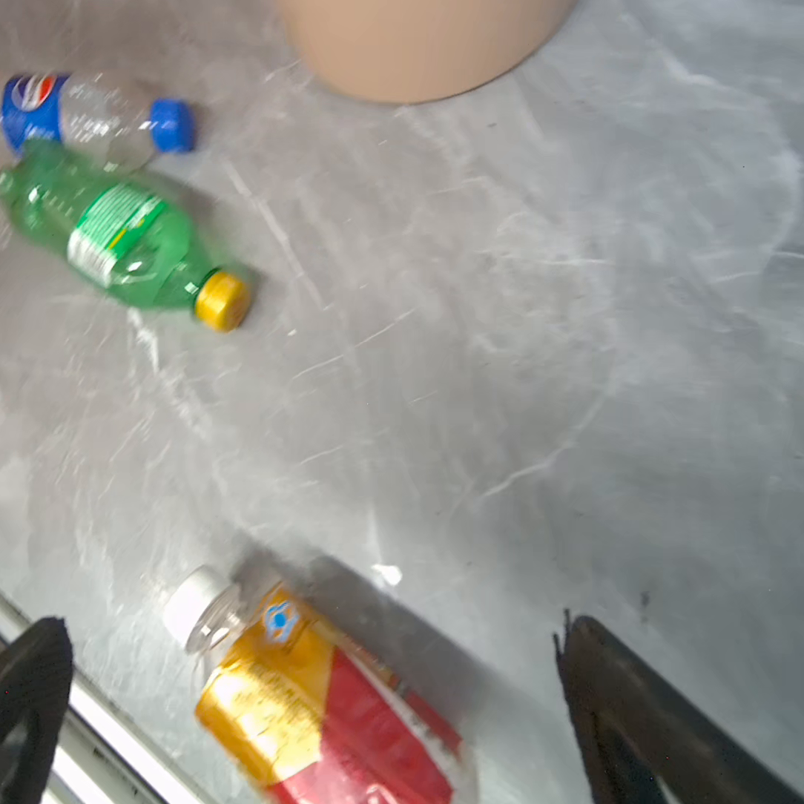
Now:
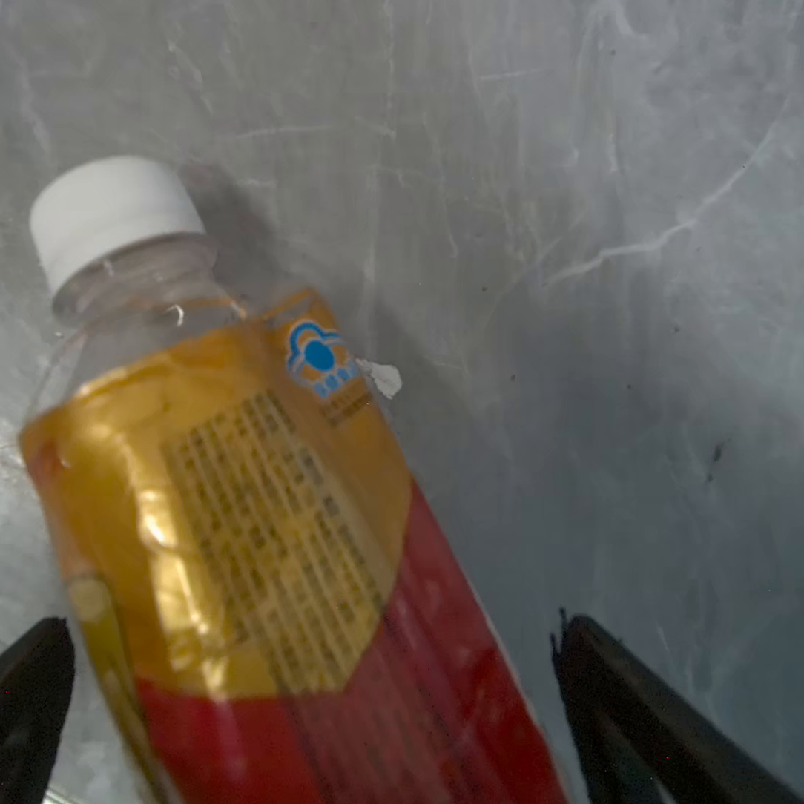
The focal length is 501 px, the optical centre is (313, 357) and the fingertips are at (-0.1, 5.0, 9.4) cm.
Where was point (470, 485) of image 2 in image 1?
[456, 636]
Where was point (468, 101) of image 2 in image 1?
[408, 415]
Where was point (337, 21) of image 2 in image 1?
[336, 398]
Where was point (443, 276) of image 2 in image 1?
[412, 510]
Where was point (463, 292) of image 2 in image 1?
[426, 517]
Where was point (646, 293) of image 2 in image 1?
[549, 494]
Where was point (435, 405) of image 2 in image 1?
[423, 586]
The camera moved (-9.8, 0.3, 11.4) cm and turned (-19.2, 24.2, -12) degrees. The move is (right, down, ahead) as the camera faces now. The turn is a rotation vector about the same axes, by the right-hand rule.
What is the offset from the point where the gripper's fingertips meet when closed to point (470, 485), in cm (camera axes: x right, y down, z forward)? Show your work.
Same point in image 1: (456, 636)
Lens distortion: small
Without the rotation = (456, 636) rotated by (19.2, -24.2, 12) degrees = (199, 442)
Parallax in x = 199 − 470 = -271 px
Pixels from centre = 199 − 313 = -114 px
Depth = (focal length × move right − pixels from centre × move ahead) ÷ parallax = (501 × (-9.8) − (-114) × 11.4) ÷ (-271) = (-4909.8 − (-1299.6)) ÷ (-271) = -3610.2 ÷ (-271) = 13.3 cm
Right of the camera ≈ 4.2 cm
Down from the camera ≈ 3.2 cm
Offset = (right, down, depth) − fingertips = (4.2, 3.2, 13.3) − (-0.1, 5.0, 9.4) = (4.3, -1.8, 3.9) cm
If I closed now, would that point be between the fingertips? no
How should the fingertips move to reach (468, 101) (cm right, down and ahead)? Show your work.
Same point in image 1: (408, 415)
Lens distortion: small
Without the rotation = (408, 415) rotated by (19.2, -24.2, 12) degrees = (196, 239)
Parallax in x = 196 − 468 = -272 px
Pixels from centre = 196 − 313 = -117 px
Depth = (focal length × move right − pixels from centre × move ahead) ÷ parallax = (501 × (-9.8) − (-117) × 11.4) ÷ (-272) = (-4909.8 − (-1333.8)) ÷ (-272) = -3576 ÷ (-272) = 13.1 cm
Right of the camera ≈ 4.1 cm
Down from the camera ≈ -6.3 cm
Offset = (right, down, depth) − fingertips = (4.1, -6.3, 13.1) − (-0.1, 5.0, 9.4) = (4.2, -11.3, 3.7) cm
If I closed now, would that point be between the fingertips? no
